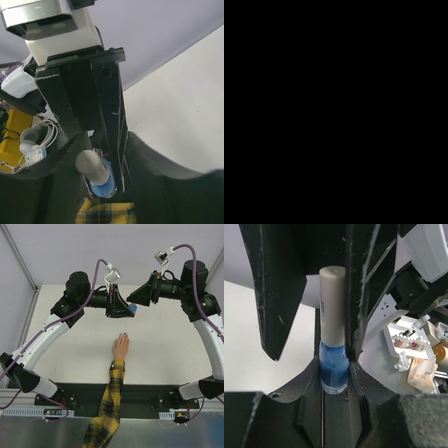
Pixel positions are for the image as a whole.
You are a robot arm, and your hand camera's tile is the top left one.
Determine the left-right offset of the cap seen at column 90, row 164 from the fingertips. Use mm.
Left: 9 mm

